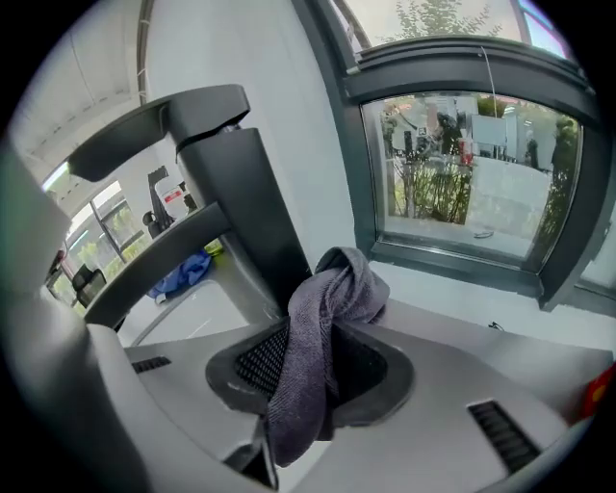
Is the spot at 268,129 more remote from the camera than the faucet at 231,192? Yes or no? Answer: Yes
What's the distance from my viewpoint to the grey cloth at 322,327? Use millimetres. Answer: 75 mm
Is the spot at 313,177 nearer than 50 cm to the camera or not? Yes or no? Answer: Yes
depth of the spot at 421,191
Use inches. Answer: 17.7 in
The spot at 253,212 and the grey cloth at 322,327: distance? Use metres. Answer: 0.074 m
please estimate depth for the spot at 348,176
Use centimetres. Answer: 38.8 cm
